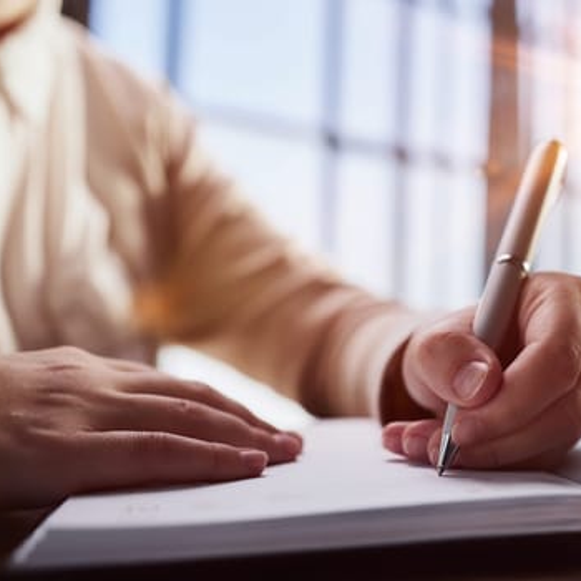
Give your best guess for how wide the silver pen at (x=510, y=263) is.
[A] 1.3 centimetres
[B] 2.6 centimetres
[A] 1.3 centimetres
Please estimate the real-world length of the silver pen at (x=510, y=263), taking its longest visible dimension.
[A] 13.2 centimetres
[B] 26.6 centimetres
[A] 13.2 centimetres
